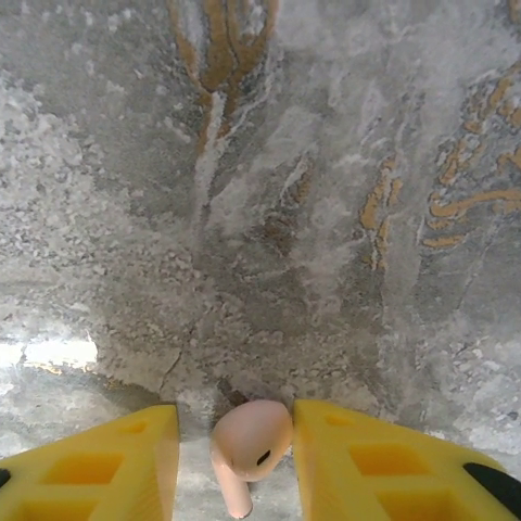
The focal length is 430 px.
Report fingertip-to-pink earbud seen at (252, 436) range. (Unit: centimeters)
approx. 0.8 centimetres
